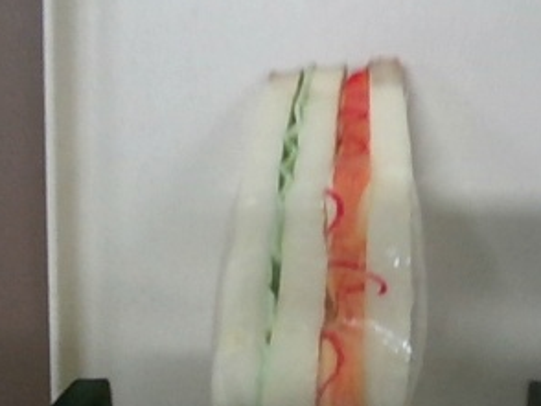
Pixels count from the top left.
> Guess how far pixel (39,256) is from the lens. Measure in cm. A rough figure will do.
27
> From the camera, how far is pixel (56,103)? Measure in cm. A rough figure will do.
26
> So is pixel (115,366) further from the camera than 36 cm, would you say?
no
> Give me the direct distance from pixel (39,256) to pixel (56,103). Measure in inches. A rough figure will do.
2
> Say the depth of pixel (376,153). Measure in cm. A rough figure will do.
20
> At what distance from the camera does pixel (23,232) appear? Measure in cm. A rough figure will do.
27
